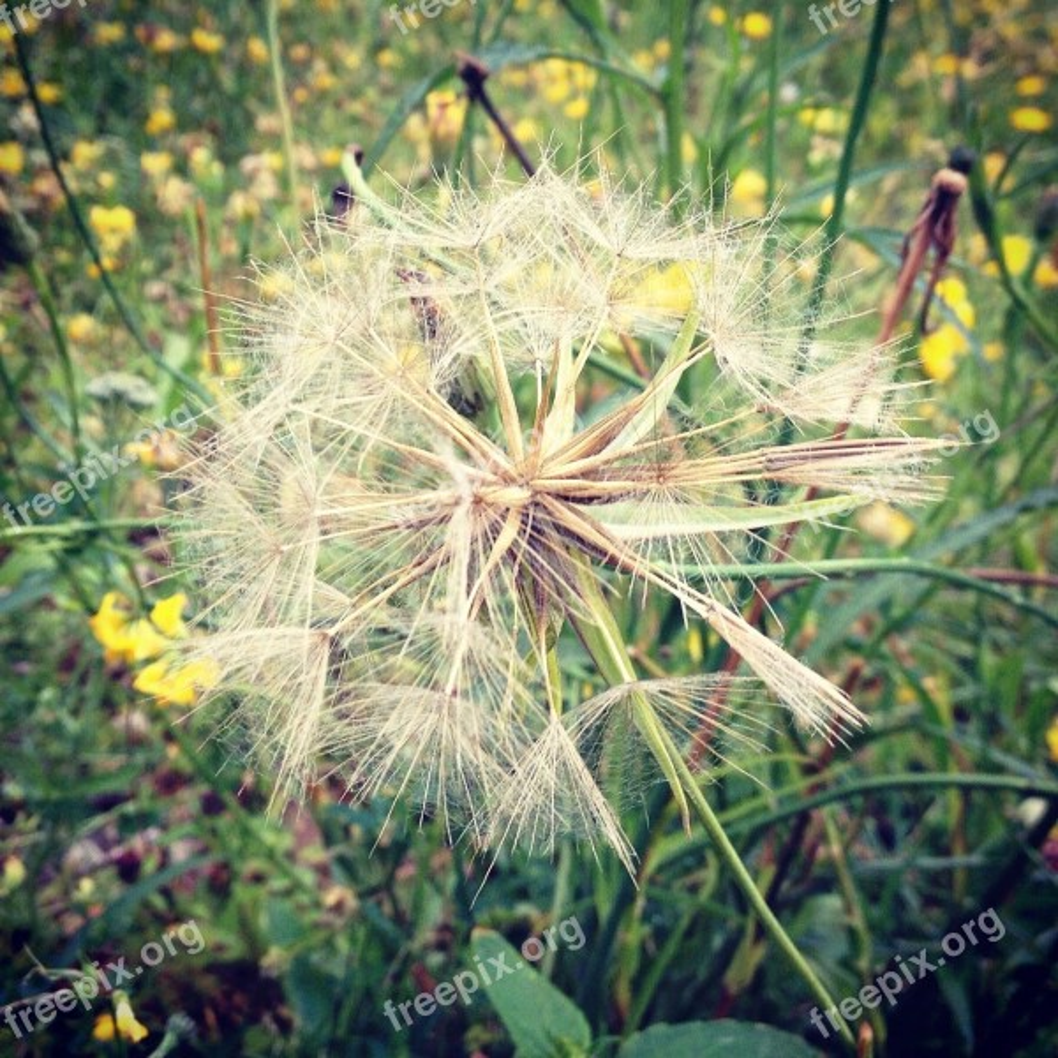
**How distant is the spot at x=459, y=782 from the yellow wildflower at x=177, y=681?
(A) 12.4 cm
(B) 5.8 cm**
B

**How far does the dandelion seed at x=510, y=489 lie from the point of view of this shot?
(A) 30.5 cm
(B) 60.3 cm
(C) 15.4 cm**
C

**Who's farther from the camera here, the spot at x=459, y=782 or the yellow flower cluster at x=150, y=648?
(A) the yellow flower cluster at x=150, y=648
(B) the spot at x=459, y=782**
A

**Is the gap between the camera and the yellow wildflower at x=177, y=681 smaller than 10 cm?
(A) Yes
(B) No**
B

